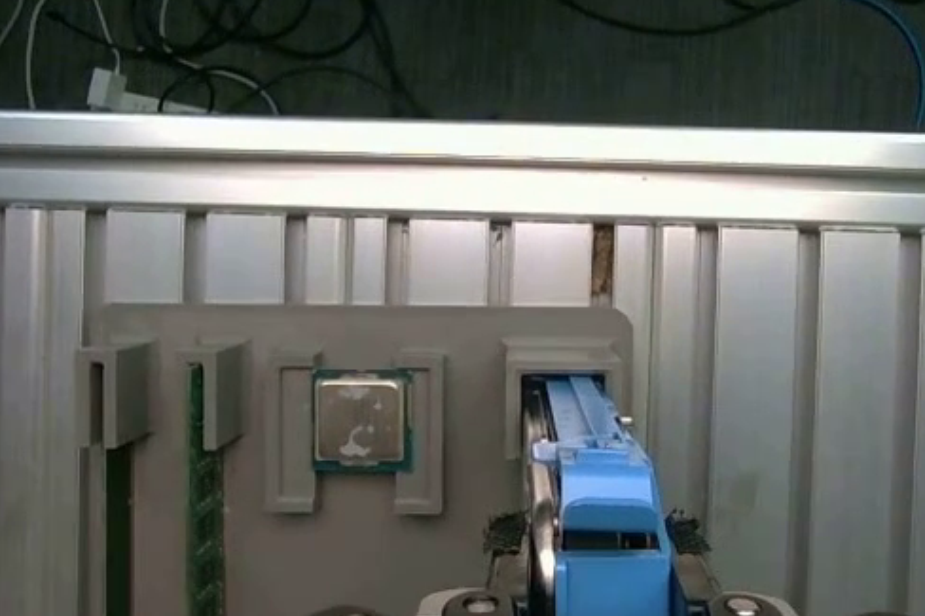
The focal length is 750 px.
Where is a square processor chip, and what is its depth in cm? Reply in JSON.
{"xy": [359, 421], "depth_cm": 27.0}
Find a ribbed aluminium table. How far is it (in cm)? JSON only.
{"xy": [869, 361], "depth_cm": 29.0}
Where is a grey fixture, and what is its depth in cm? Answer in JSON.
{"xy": [298, 345], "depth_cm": 27.9}
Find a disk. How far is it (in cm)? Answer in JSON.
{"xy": [580, 434], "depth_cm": 17.9}
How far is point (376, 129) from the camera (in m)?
0.289
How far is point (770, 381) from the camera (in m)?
0.291
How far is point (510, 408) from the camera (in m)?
0.259
